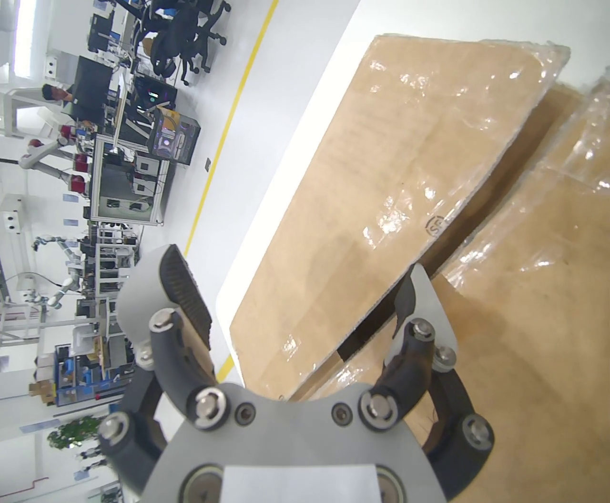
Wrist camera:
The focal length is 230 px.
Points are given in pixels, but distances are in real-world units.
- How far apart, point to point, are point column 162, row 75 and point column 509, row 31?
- Point column 509, row 31 lies at a distance from point column 162, row 75 of about 11.3 ft.
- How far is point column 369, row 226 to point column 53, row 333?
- The segment joining point column 369, row 226 and point column 53, row 333 has a length of 19.8 ft.
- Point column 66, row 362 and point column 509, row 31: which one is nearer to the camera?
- In the comparison between point column 66, row 362 and point column 509, row 31, the closer to the camera is point column 509, row 31.
